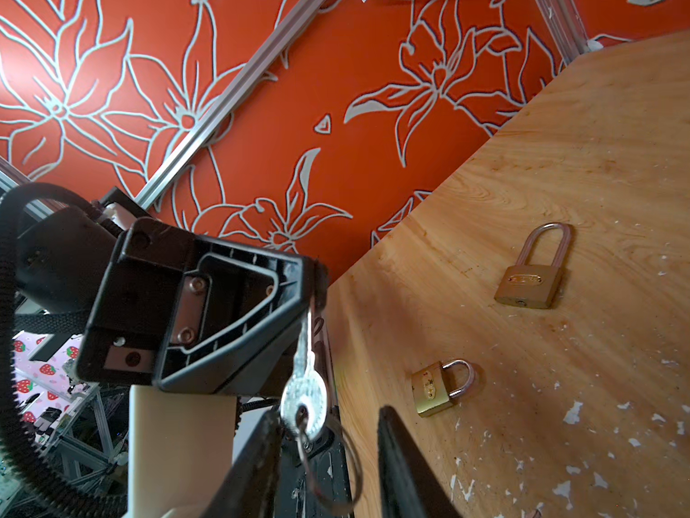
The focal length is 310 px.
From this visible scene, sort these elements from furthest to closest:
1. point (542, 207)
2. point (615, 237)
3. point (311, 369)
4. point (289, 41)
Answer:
point (289, 41) → point (542, 207) → point (615, 237) → point (311, 369)

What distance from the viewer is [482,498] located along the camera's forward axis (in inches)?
10.50

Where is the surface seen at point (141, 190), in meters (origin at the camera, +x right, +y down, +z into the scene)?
(-0.447, -0.142, 0.640)

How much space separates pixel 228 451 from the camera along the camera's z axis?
14.8 centimetres

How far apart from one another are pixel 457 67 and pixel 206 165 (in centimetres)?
57.1

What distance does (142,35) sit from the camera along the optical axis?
1.771 feet

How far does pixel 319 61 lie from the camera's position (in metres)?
0.600

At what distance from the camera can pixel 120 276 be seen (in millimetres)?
131

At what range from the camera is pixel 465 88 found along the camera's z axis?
66.4cm

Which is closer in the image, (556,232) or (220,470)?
(220,470)

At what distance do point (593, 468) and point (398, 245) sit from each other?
43.9 centimetres

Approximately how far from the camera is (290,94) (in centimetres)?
61.5

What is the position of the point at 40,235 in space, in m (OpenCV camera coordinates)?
(-0.171, -0.012, 0.161)

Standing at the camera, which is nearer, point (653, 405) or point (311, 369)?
point (311, 369)

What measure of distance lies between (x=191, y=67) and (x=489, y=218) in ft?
1.996

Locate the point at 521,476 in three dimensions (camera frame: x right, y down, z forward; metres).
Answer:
(0.141, 0.163, 0.259)

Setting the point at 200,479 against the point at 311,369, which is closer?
the point at 311,369

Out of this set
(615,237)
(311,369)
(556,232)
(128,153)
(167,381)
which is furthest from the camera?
(128,153)

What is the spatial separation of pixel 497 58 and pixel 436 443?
0.700 metres

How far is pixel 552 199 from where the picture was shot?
43.0cm

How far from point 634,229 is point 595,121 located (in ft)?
0.751

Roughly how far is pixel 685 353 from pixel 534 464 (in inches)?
5.30

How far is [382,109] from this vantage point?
65.4 centimetres
